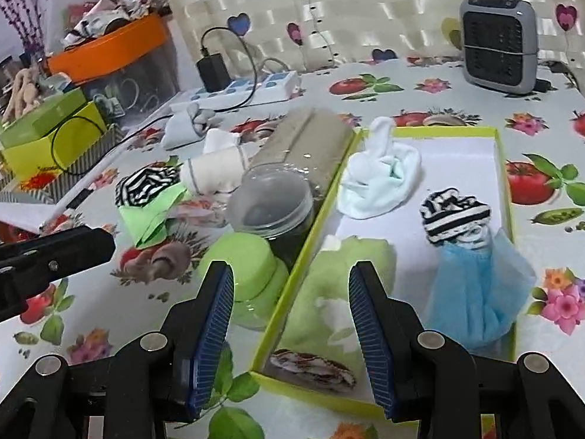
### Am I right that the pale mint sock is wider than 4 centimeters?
Yes.

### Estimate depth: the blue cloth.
Approx. 19.0 centimeters.

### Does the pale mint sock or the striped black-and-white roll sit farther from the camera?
The pale mint sock.

